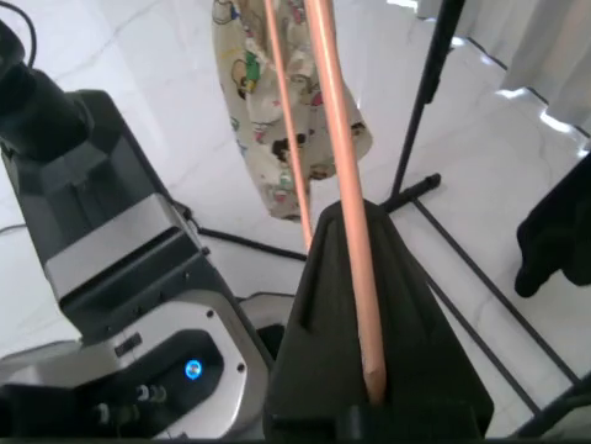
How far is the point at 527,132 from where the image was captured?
4.521 ft

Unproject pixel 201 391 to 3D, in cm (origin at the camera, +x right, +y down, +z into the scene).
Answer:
(-8.5, 15.4, 36.8)

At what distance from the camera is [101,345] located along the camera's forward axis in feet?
1.276

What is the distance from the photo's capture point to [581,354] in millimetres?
1015

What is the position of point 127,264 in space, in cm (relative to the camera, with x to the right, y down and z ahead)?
(-17.4, 4.4, 42.5)

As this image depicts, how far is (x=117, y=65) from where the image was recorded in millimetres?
1666

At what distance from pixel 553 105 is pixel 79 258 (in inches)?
61.22

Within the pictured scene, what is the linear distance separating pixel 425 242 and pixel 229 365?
0.973 meters

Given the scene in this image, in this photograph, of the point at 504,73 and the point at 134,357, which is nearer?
the point at 134,357

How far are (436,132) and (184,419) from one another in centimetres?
132.8

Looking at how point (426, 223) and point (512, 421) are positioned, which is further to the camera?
point (426, 223)

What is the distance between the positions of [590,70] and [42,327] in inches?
72.09

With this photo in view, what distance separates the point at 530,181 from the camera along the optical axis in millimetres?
1285

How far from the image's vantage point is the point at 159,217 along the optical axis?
435mm

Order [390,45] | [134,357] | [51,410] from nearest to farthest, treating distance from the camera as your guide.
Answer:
[51,410] → [134,357] → [390,45]

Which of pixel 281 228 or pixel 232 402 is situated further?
pixel 281 228

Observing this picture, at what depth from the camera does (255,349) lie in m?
0.381

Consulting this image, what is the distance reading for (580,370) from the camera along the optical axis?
0.997 meters

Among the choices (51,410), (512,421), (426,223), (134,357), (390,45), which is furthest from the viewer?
(390,45)

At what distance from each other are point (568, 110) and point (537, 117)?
9.8cm

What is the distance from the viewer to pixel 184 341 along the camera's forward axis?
1.260ft

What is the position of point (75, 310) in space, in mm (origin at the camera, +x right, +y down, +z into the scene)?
(-222, 89, 415)

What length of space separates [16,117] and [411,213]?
1.076 meters
